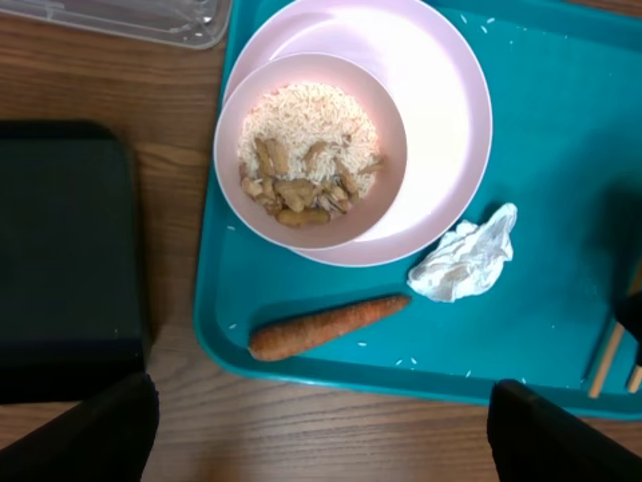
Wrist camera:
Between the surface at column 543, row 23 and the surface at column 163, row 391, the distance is 39.6cm.
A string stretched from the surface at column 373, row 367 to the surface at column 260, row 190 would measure 17.0cm.
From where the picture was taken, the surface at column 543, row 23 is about 30.6cm away.
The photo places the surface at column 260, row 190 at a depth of 29.3cm.
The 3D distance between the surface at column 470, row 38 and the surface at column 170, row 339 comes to 31.5cm.
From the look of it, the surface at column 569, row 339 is 36.0cm from the camera.
